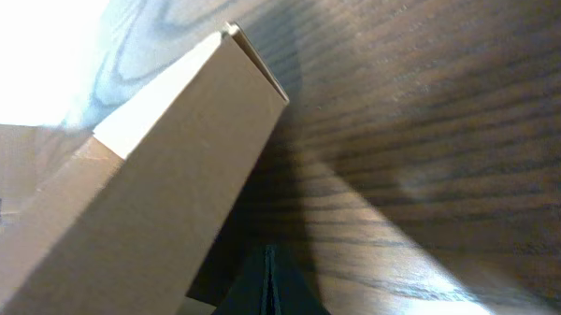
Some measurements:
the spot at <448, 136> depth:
102 mm
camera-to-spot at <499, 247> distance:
92 mm
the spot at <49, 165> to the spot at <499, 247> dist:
751 mm
